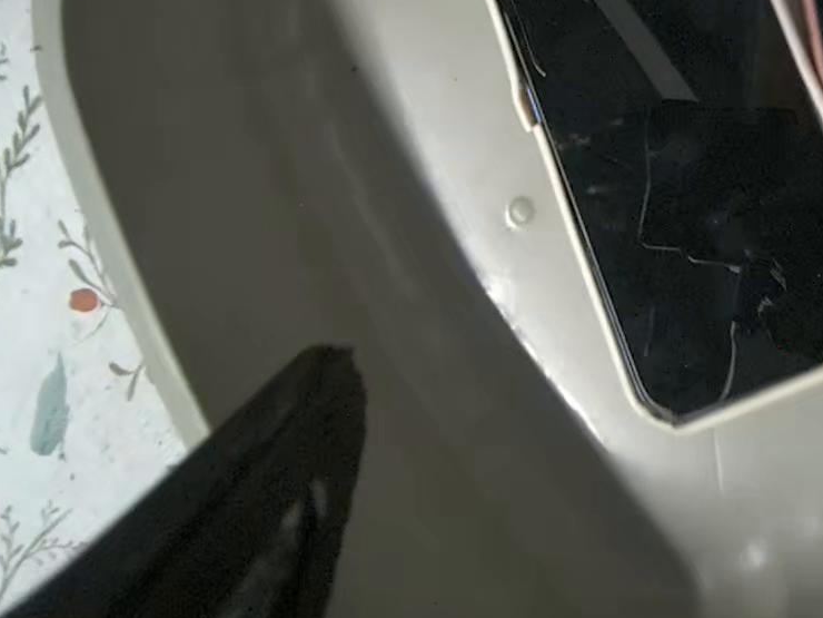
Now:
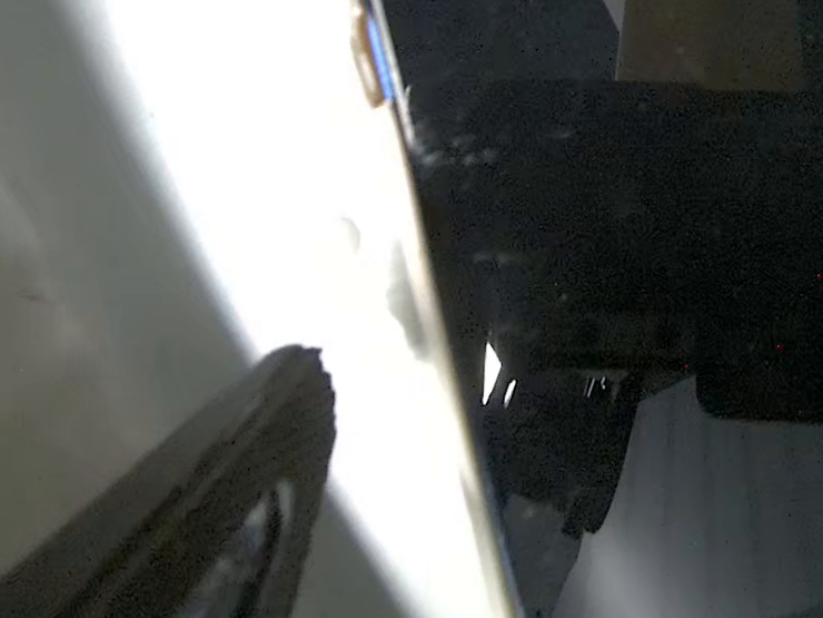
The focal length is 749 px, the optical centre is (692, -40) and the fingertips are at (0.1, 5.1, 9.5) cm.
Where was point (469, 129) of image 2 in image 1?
[576, 128]
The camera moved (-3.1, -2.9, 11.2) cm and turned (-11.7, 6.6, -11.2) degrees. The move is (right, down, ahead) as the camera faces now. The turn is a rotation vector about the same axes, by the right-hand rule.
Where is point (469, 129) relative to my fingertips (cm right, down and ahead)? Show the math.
Same point in image 1: (576, 128)
Lens distortion: small, but non-square pixels can throw off triangulation
Depth ≈ 10.1 cm
Right of the camera ≈ -3.0 cm
Down from the camera ≈ 2.1 cm
Offset = (right, down, depth) − fingertips = (-3.0, 2.1, 10.1) − (0.1, 5.1, 9.5) = (-3.1, -3.0, 0.6) cm
Between the fingers? no
